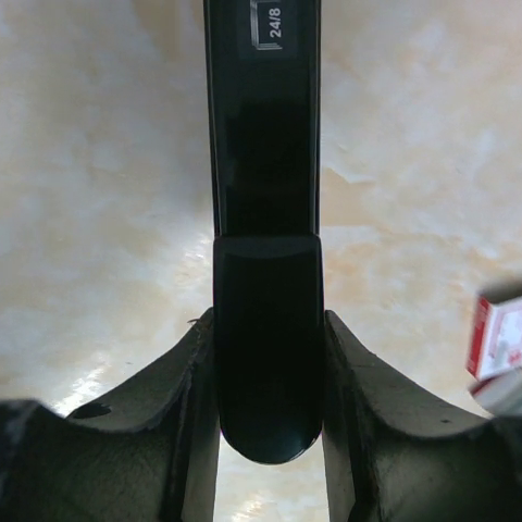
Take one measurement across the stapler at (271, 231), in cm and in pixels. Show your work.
Physical size ~ 2.5 cm
Edges: (215, 232), (319, 231)
Size in pixels = sqrt((319 - 215)**2 + (232 - 231)**2) = 104 px
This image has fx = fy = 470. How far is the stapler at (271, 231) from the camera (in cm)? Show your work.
Depth = focal length * physical size / size in pixels = 470 * 2.5 / 104 = 11.3 cm
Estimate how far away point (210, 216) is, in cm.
21.7
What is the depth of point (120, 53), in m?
0.173
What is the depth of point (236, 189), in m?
0.109
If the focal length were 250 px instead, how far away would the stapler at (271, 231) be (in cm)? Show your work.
Depth = focal length * physical size / size in pixels = 250 * 2.5 / 104 = 6.0 cm
